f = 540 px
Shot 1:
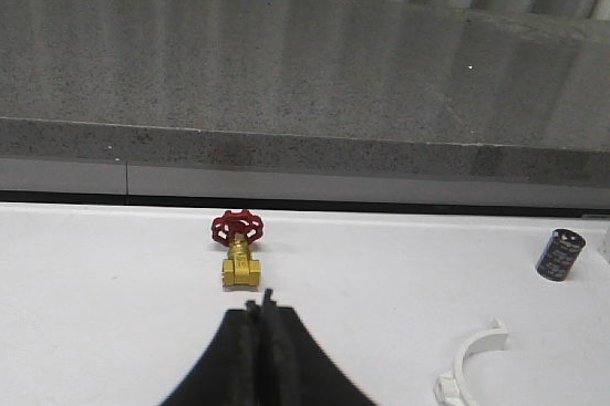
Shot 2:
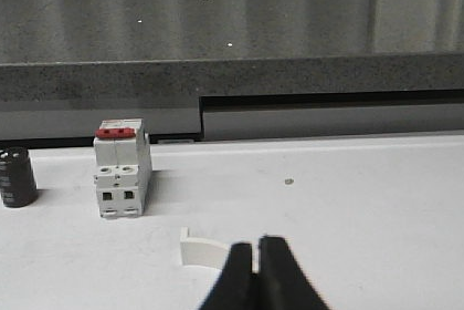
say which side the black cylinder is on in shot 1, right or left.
right
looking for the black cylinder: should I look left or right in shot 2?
left
